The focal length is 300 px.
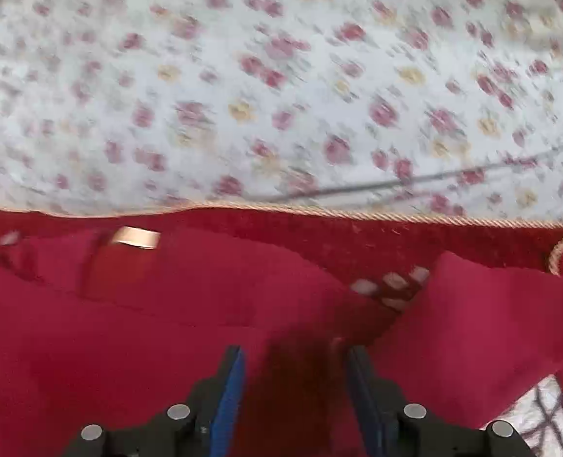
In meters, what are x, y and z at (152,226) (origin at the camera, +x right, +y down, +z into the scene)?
(-0.132, -0.005, 0.291)

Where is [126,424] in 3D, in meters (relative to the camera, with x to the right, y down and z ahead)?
(-0.091, 0.107, 0.128)

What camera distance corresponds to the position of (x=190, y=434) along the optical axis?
0.06 m

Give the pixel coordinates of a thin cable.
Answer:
[434, 178]

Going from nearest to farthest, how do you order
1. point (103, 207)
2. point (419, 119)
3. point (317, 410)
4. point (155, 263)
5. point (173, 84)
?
point (317, 410)
point (155, 263)
point (419, 119)
point (173, 84)
point (103, 207)

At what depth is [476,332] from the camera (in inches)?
6.20

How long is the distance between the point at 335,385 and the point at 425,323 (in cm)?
6.6

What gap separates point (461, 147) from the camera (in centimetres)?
25.9

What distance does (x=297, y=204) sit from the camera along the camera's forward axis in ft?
1.00

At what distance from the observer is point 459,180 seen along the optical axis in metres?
0.27

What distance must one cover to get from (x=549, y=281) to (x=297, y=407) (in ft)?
0.81

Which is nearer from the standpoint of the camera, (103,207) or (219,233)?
(219,233)

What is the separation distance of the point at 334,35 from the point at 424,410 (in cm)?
33.0

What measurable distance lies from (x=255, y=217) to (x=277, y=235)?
3.3 cm

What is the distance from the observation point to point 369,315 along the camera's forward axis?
0.19 metres

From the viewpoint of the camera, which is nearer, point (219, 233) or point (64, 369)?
point (64, 369)

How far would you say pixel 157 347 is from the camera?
0.562 feet

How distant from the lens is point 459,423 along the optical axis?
118 millimetres
